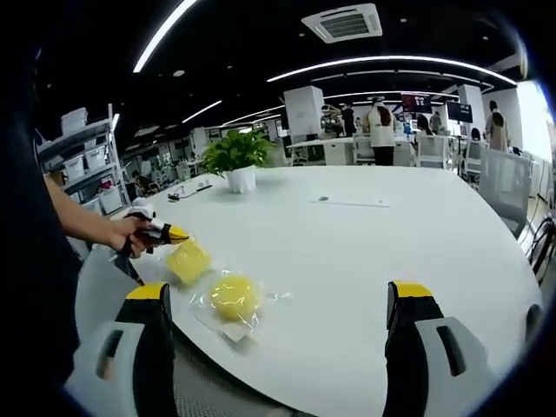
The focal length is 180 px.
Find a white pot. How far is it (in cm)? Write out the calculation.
Position in the image: (240, 178)
Opposite edges: (229, 183), (255, 178)
Size in the image = √((255 - 229)² + (183 - 178)²) = 26 px
True size ≈ 13.4 cm
Distance = focal length · true size / size in the image = 180 · 13.4 / 26 = 92.8 cm
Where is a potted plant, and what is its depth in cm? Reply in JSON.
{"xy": [234, 156], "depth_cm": 77.9}
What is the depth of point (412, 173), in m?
0.770
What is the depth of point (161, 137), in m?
5.045
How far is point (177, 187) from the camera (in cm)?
157.8
